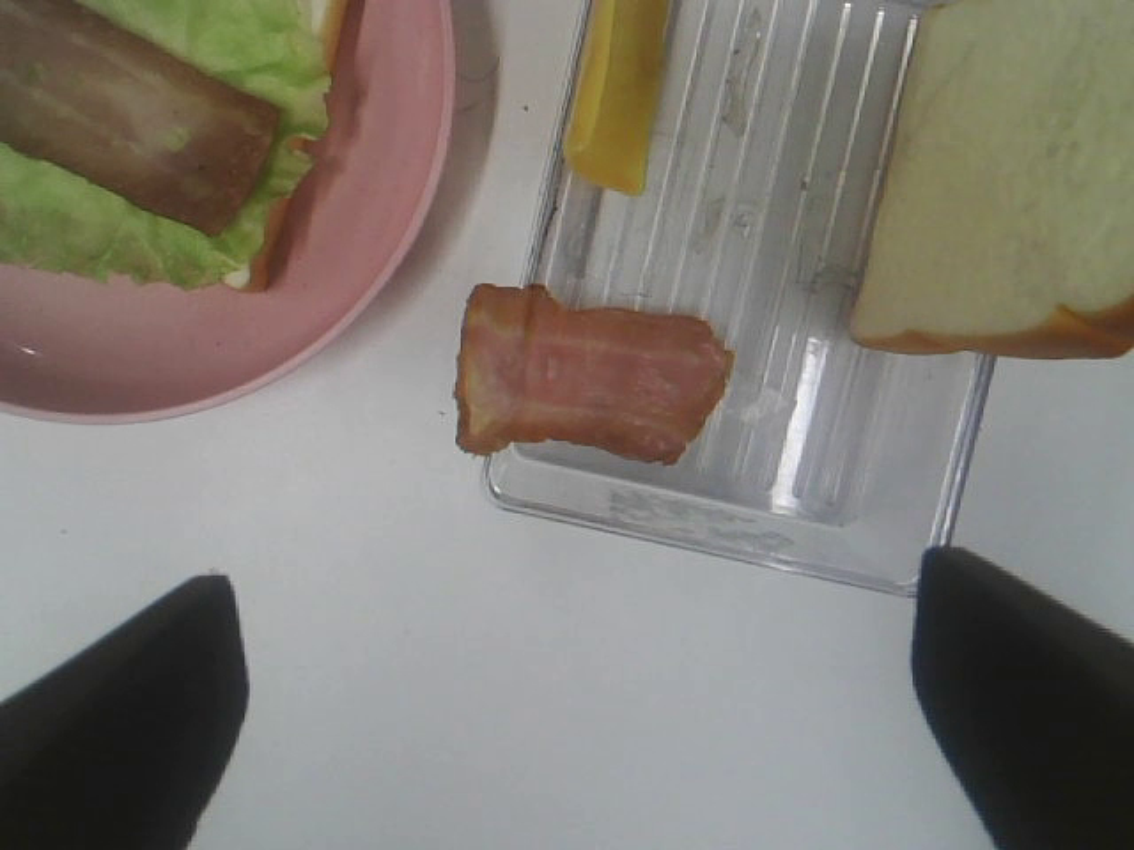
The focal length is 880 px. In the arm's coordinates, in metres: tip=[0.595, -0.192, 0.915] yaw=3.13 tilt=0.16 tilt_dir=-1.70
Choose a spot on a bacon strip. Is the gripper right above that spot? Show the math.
Bacon strip: pixel (624, 381)
Spot straight below the gripper: (546, 395)
Gap right in the image ~ 0.025 m
Gap up in the image ~ 0.001 m
Image right, in the arm's axes = (cos(yaw), sin(yaw)) = (cos(3.13), sin(3.13)) = (-1.000, 0.012)
Image up, in the arm's axes = (-sin(yaw), cos(yaw)) = (-0.012, -1.000)
Move = gap right * image right + gap up * image up = 0.025 * (-1.000, 0.012) + 0.001 * (-0.012, -1.000) = (-0.025, -0.001) m
Goal = tip + move = (0.595, -0.192) + (-0.025, -0.001) = (0.570, -0.193) m
Length of the move = sqrt((-0.025)**2 + (-0.001)**2) = 0.025 m
Lined up (within 0.02 m)? 0.025 >= 0.02, so no
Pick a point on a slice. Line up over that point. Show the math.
Slice: pixel (1001, 252)
Spot straight below the gripper: (546, 395)
Gap right in the image ~ 0.107 m
Gap up in the image ~ 0.045 m
Image right, in the arm's axes = (cos(yaw), sin(yaw)) = (cos(3.13), sin(3.13)) = (-1.000, 0.012)
Image up, in the arm's axes = (-sin(yaw), cos(yaw)) = (-0.012, -1.000)
Move = gap right * image right + gap up * image up = 0.107 * (-1.000, 0.012) + 0.045 * (-0.012, -1.000) = (-0.108, -0.044) m
Goal = tip + move = (0.595, -0.192) + (-0.108, -0.044) = (0.487, -0.236) m
Length of the move = sqrt((-0.108)**2 + (-0.044)**2) = 0.117 m
Lined up before moving (within 0.02 m)? 0.117 >= 0.02, so no
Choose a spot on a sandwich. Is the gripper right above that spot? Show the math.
Sandwich: pixel (163, 123)
Spot straight below the gripper: (546, 395)
Gap right in the image ~ -0.109 m
Gap up in the image ~ 0.077 m
Image right, in the arm's axes = (cos(yaw), sin(yaw)) = (cos(3.13), sin(3.13)) = (-1.000, 0.012)
Image up, in the arm's axes = (-sin(yaw), cos(yaw)) = (-0.012, -1.000)
Move = gap right * image right + gap up * image up = -0.109 * (-1.000, 0.012) + 0.077 * (-0.012, -1.000) = (0.108, -0.078) m
Goal = tip + move = (0.595, -0.192) + (0.108, -0.078) = (0.703, -0.270) m
Length of the move = sqrt(0.108**2 + (-0.078)**2) = 0.133 m
Lined up (within 0.02 m)? 0.133 >= 0.02, so no
